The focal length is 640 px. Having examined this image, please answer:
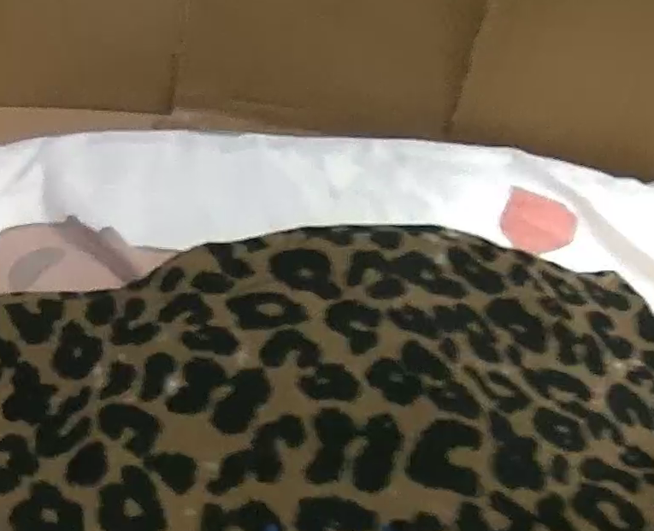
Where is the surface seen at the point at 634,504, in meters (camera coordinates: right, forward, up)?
(0.107, 0.188, -0.078)

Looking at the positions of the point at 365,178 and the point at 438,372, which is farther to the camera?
the point at 365,178

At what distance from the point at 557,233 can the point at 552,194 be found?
0.168ft

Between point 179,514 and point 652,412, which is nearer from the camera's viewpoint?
point 179,514

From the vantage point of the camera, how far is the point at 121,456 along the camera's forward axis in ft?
0.57

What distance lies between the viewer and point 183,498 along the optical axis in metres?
0.17

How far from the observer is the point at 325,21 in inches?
16.08

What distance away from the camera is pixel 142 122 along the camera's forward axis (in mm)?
437

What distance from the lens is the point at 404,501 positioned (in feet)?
0.58

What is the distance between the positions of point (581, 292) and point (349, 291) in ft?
0.41

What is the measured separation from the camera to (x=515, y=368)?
8.94 inches

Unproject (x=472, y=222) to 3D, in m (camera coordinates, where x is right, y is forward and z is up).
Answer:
(0.084, 0.362, 0.026)

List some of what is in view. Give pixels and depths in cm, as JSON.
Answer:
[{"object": "leopard-print garment", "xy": [301, 382], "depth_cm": 19.7}]

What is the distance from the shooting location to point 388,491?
0.585 feet

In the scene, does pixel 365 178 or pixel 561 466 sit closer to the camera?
pixel 561 466

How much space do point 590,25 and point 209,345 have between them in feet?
1.06

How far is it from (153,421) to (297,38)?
311mm

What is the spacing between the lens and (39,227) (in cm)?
29.3
